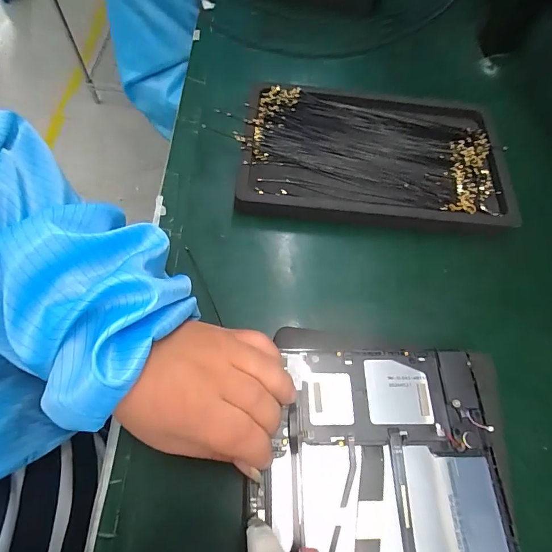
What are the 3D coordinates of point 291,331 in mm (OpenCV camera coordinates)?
(11, 39, 270)

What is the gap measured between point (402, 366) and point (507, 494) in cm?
9.2

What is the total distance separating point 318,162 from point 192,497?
0.288 meters

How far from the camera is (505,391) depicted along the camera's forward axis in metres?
0.278

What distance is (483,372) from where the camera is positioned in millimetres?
258

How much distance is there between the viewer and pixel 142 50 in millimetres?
710

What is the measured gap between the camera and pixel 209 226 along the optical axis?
32.6cm

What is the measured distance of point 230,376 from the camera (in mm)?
208

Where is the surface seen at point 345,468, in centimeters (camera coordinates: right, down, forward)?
(4.1, 11.5, 22.8)

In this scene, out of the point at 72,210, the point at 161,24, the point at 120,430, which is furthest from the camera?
the point at 161,24

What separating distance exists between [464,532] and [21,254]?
11.29 inches

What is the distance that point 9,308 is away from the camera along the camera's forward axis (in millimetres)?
200

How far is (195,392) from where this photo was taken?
7.82 inches

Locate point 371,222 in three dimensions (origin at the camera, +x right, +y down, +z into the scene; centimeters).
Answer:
(8.2, -4.6, 32.7)

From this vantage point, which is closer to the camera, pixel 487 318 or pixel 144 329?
pixel 144 329

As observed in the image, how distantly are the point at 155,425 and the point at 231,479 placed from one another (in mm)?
84

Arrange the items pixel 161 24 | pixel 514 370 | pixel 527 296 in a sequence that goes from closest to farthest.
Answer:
pixel 514 370 → pixel 527 296 → pixel 161 24

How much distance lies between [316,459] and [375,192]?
0.227m

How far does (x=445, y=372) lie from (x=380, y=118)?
25.8cm

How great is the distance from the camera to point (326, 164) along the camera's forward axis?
1.164ft

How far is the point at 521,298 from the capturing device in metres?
0.317

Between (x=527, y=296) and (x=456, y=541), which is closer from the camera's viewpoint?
(x=456, y=541)
